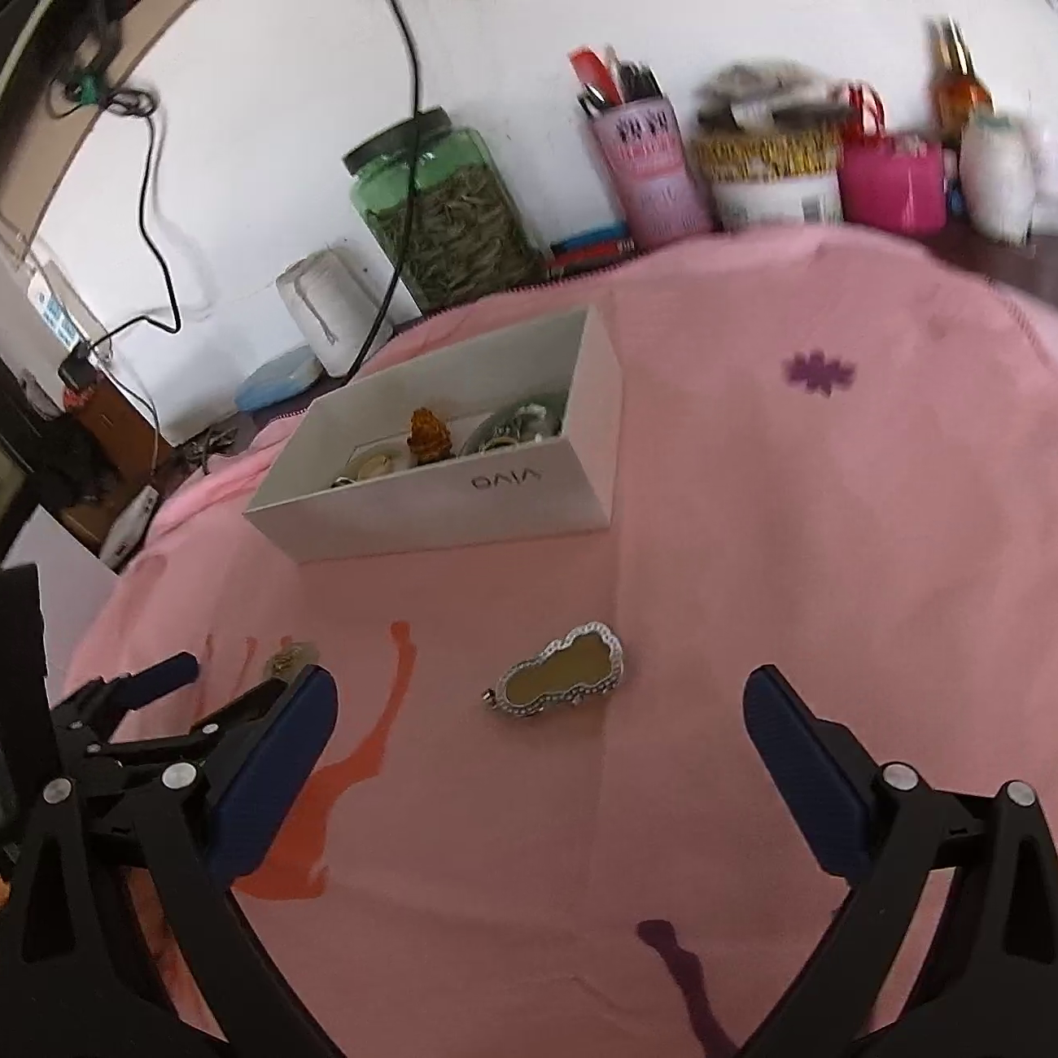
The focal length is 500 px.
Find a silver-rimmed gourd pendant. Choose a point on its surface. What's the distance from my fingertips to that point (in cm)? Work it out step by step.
Where the fingertips would meet: at (542, 671), depth: about 12.9 cm
Silver-rimmed gourd pendant: at (560, 668), depth: about 15.2 cm
Ahead = object depth - fingertip depth = 15.2 - 12.9 = 2.3 cm
Right of the fingertips: about 0.6 cm
Down from the fingertips: about 0.6 cm
Straight-line distance = sqrt(ahead^2 + right^2 + down^2) = sqrt(2.3^2 + 0.6^2 + 0.6^2) = 2.5 cm
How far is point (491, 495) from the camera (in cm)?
18.3
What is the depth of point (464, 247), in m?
0.310
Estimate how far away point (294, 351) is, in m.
0.479
